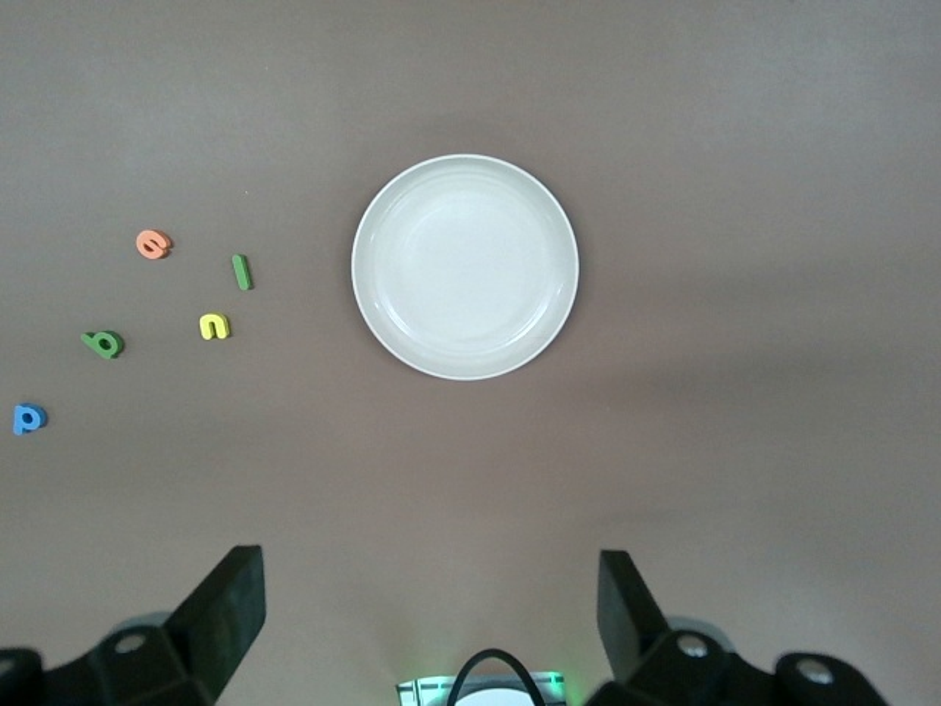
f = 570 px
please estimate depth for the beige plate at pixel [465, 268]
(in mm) The beige plate at pixel [465, 268] sits about 518 mm away.
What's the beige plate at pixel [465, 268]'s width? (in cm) Best guess: 20.0 cm.
